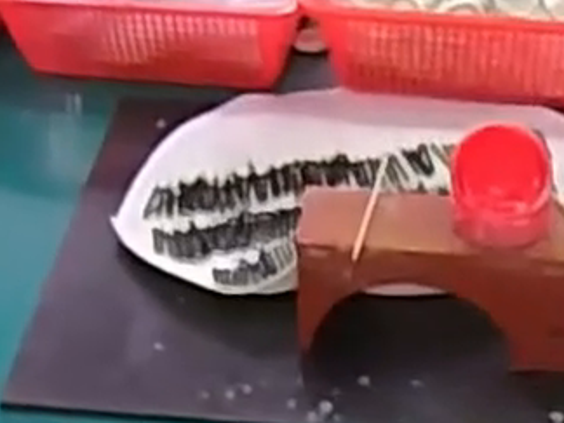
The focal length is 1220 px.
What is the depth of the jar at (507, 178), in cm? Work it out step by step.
Edges: (501, 123), (501, 248)
Physical size ≈ 4.1 cm
Size in pixels = 248 - 123 = 125 px
Depth = focal length · physical size / size in pixels = 1220 · 4.1 / 125 = 40.0 cm
